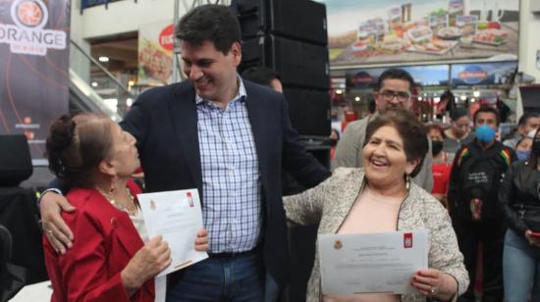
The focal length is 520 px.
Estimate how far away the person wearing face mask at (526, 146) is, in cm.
499.2
